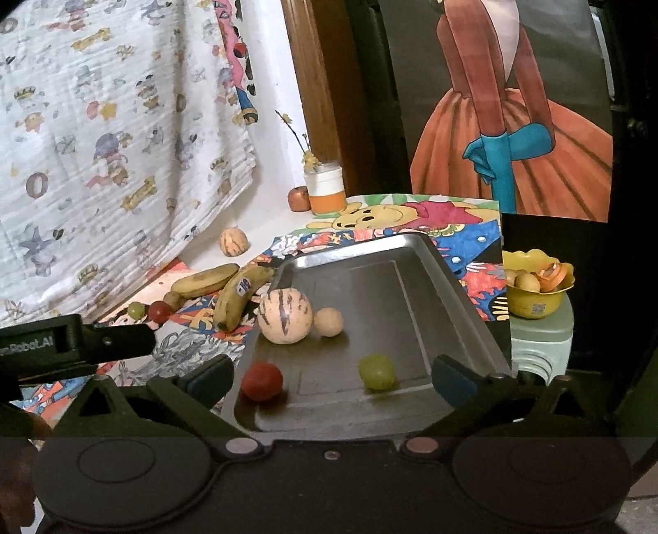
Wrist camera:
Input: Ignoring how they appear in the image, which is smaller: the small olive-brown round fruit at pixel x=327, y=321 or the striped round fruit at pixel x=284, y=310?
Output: the small olive-brown round fruit
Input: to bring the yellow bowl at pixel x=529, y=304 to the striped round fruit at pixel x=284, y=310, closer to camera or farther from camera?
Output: closer
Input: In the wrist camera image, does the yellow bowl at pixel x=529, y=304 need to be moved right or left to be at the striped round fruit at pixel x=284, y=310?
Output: left
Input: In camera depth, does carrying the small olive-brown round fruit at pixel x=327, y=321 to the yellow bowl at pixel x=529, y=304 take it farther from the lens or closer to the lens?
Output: farther
